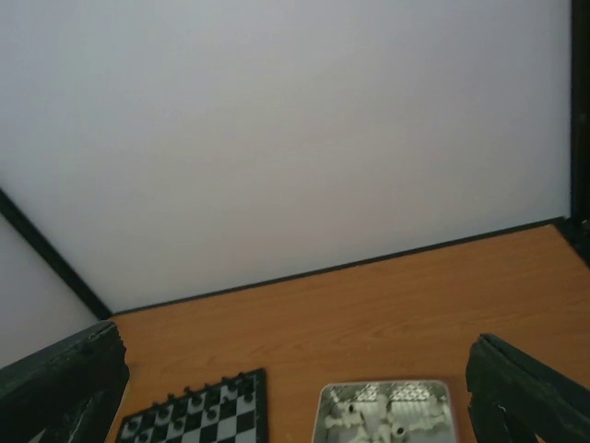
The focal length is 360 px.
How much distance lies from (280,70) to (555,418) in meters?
0.633

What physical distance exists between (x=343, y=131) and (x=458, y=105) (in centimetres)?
20.1

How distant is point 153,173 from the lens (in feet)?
2.524

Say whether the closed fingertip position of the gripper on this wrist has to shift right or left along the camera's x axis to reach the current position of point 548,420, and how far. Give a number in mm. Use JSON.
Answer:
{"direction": "right", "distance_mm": 46}

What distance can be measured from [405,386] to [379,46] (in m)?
0.513

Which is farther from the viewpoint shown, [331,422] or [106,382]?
[331,422]

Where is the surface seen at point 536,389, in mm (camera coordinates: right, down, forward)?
(47, 33, 69)

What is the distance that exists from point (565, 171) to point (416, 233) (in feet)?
0.942

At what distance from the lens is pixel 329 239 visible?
0.804 meters

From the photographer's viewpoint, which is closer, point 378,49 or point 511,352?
point 511,352

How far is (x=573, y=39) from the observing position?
1.745 feet

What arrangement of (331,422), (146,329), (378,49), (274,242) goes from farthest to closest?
(146,329) > (274,242) > (378,49) > (331,422)

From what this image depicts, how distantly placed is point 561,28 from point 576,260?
0.362 meters

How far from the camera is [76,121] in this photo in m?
0.725

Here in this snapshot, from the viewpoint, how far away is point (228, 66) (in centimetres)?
62.9

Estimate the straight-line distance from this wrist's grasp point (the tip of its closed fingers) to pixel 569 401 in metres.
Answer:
0.057

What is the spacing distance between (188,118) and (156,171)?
14.9cm

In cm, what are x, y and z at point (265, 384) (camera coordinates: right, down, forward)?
(-5.0, 27.8, 60.8)

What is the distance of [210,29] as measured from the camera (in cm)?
59.9

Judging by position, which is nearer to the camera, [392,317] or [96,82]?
[392,317]

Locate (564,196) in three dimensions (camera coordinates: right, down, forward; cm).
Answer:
(51.2, -4.5, 67.6)

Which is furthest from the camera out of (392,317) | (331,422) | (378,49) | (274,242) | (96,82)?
(274,242)

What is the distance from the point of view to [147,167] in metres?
0.763

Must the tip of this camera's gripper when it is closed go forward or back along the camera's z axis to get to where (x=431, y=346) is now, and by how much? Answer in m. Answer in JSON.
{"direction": "forward", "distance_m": 0.460}

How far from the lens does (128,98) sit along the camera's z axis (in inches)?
26.94

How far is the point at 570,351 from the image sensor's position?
472 mm

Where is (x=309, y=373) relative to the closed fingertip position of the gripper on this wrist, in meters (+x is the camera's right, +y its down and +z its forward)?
(0.023, 0.224, 0.506)
